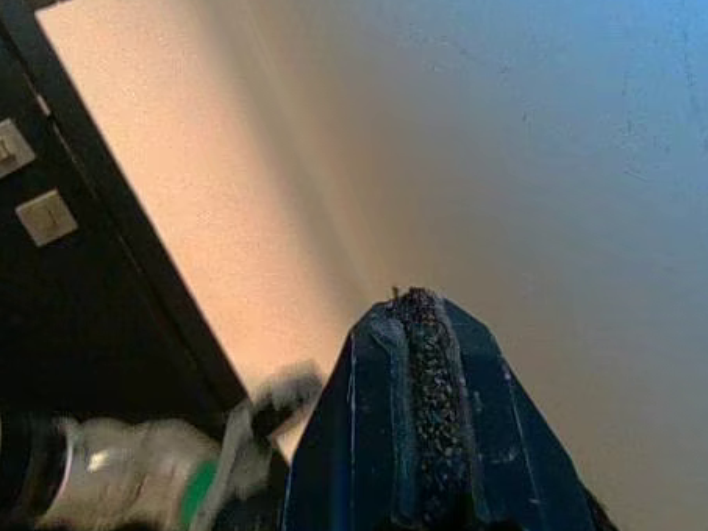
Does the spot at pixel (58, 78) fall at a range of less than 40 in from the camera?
yes
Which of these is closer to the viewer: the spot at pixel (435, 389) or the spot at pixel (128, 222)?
the spot at pixel (435, 389)
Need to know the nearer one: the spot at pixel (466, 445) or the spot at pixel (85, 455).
the spot at pixel (466, 445)
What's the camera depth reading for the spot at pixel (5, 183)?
approximately 29.1 in
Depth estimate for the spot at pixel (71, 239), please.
approximately 30.3 in
